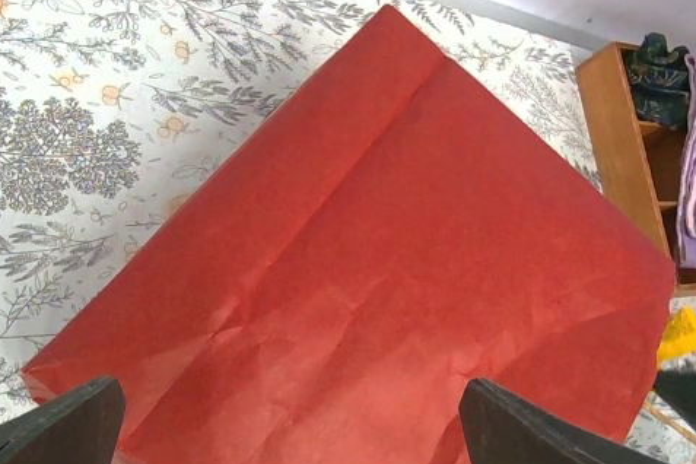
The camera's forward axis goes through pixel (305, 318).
Operator: Starting at the gripper's fingertips, how far do you go along each camera axis (x right, y down, z forward) to get to the yellow packet? Answer in inches as x, y, z.
Robot: 12.3, 0.2, 11.7
